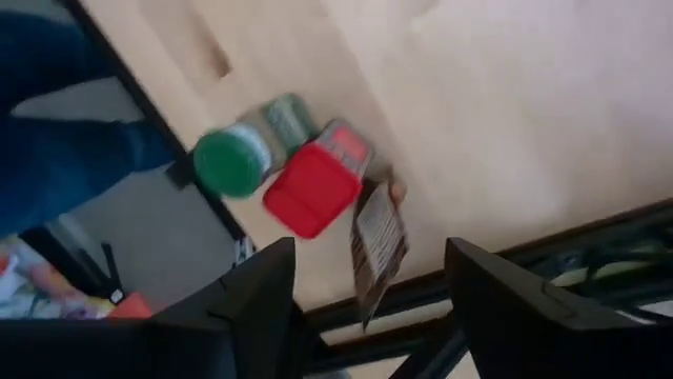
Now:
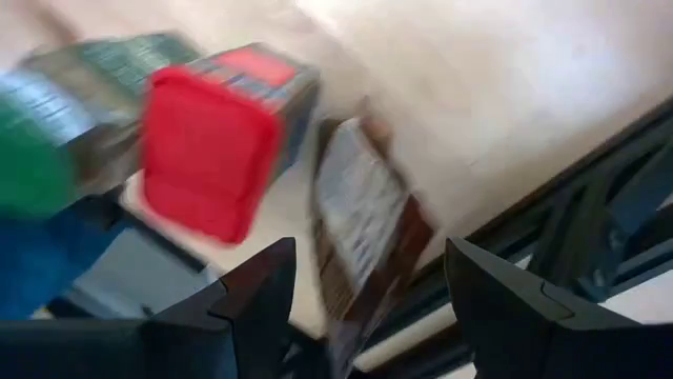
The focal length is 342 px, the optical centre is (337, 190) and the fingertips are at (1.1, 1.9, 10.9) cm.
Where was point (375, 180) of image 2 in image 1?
[392, 223]
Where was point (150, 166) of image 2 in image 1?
[280, 185]
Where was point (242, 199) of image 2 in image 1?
[325, 219]
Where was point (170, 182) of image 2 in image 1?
[287, 197]
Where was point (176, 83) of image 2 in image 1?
[319, 154]
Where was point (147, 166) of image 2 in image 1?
[276, 184]
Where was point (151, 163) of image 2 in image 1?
[282, 184]
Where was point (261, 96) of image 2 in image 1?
[356, 170]
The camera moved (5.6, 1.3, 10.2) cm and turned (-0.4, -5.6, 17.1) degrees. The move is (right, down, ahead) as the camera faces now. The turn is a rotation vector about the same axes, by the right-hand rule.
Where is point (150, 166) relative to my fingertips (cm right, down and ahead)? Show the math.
Match in image 1: (280, 185)
Lens distortion: small
Without the rotation = (280, 185) rotated by (0.4, 5.6, -17.1) degrees = (314, 195)
Parallax in x = 314 − 150 = 164 px
Pixels from centre = 314 − 337 = -23 px
Depth = (focal length × move right − pixels from centre × move ahead) / parallax = (342 × 5.6 − (-23) × 10.2) / 164 = (1915.2 − (-234.6)) / 164 = 2149.8 / 164 = 13.1 cm
Right of the camera = (x − centre x) × depth / focal length = (150 − 337) × 13.1 / 342 = -7.2 cm
Down from the camera = (y − centre y) × depth / focal length = (166 − 190) × 13.1 / 342 = -0.9 cm
From the fingertips = (right, down, depth) − fingertips = (-7.2, -0.9, 13.1) − (1.1, 1.9, 10.9) = (-8.3, -2.8, 2.2) cm
Would closing now pinch that exact spot? no
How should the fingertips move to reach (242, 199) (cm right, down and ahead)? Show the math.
Match in image 1: (325, 219)
Lens distortion: small
Without the rotation = (325, 219) rotated by (0.4, 5.6, -17.1) degrees = (367, 214)
Parallax in x = 367 − 242 = 125 px
Pixels from centre = 367 − 337 = 30 px
Depth = (focal length × move right − pixels from centre × move ahead) / parallax = (342 × 5.6 − 30 × 10.2) / 125 = (1915.2 − 306) / 125 = 1609.2 / 125 = 12.9 cm
Right of the camera = (x − centre x) × depth / focal length = (242 − 337) × 12.9 / 342 = -3.6 cm
Down from the camera = (y − centre y) × depth / focal length = (199 − 190) × 12.9 / 342 = 0.3 cm
From the fingertips = (right, down, depth) − fingertips = (-3.6, 0.3, 12.9) − (1.1, 1.9, 10.9) = (-4.7, -1.6, 2.0) cm
Would closing now pinch that exact spot? no
